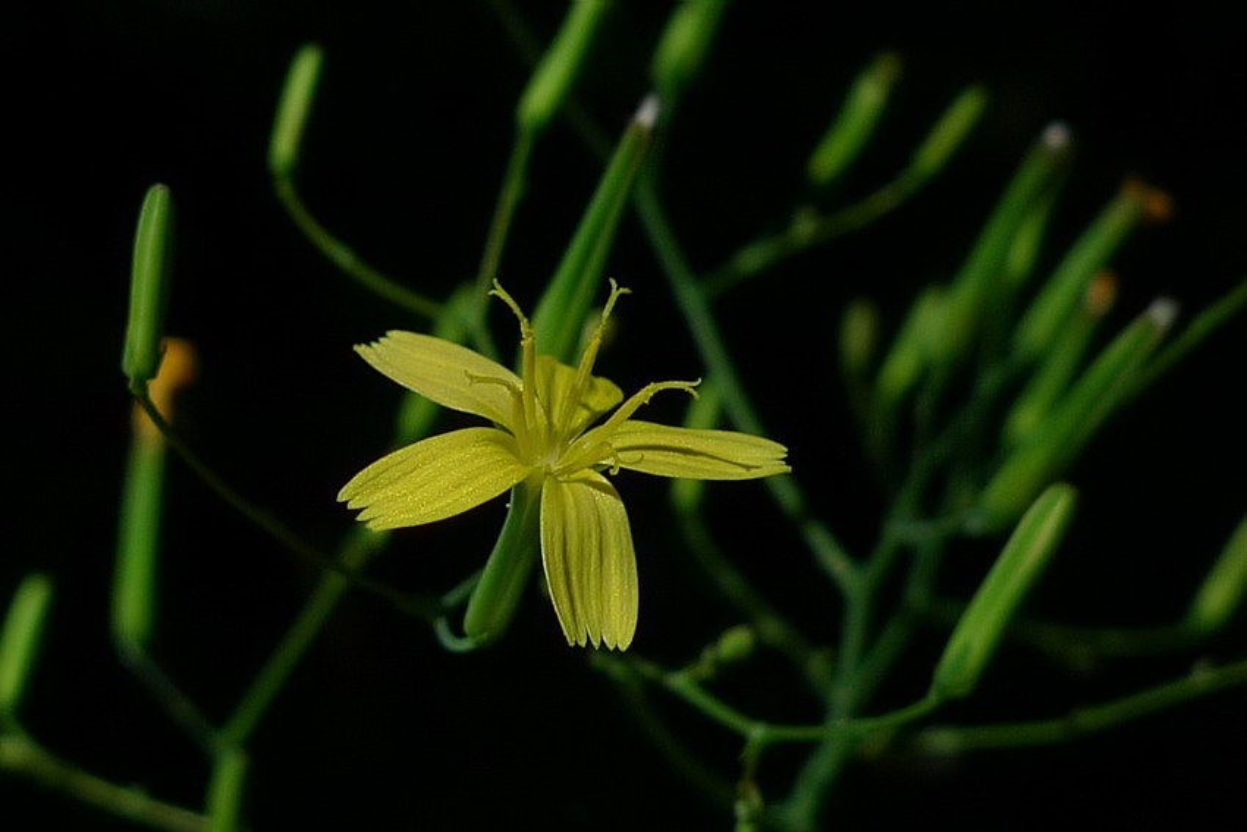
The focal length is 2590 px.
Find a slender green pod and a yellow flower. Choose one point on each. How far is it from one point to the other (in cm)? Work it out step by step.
Slender green pod: at (144, 505), depth ~ 7.7 cm
Yellow flower: at (545, 461), depth ~ 6.5 cm
Gap across the image ~ 1.2 cm
Depth gap = 7.7 - 6.5 = 1.2 cm
Distance = sqrt(gap across the image**2 + depth gap**2) = sqrt(1.2**2 + 1.2**2) = 1.7 cm
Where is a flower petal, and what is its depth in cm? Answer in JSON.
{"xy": [434, 479], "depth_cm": 6.3}
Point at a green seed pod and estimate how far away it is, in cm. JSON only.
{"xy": [591, 242], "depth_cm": 6.7}
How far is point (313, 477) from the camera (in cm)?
10.0
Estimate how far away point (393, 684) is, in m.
0.099
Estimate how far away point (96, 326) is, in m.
0.098
